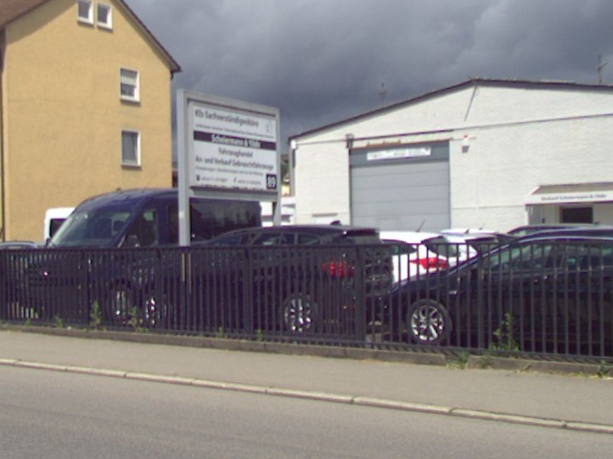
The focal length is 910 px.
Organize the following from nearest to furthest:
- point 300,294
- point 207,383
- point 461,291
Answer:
point 207,383
point 461,291
point 300,294

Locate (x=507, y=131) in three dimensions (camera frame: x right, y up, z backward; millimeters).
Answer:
(6644, 3197, -31966)

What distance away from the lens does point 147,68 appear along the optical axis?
129ft

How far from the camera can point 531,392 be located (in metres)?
9.19

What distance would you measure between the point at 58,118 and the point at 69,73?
6.34 feet

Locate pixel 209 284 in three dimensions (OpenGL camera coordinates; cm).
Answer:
(-138, -75, -1264)

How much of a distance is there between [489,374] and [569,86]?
22.6m

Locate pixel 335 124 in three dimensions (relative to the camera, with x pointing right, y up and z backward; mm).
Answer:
(1017, 3929, -35322)

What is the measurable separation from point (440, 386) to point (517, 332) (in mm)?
1374

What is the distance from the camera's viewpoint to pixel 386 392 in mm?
9370

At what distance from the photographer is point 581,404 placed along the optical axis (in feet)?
28.6

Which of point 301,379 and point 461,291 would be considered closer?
point 301,379

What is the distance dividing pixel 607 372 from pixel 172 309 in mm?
5952

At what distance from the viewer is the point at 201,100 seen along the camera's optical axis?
13956mm

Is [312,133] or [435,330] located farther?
[312,133]

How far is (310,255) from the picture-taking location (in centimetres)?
1202

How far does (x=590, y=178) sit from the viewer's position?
3060 cm

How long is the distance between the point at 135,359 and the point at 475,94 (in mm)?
23199

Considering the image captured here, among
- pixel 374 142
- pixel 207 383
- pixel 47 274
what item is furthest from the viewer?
pixel 374 142

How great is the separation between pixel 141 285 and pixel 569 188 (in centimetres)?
2057

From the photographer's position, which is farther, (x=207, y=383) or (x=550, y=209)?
(x=550, y=209)

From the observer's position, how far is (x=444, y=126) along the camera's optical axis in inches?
1302

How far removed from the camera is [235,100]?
1473 cm
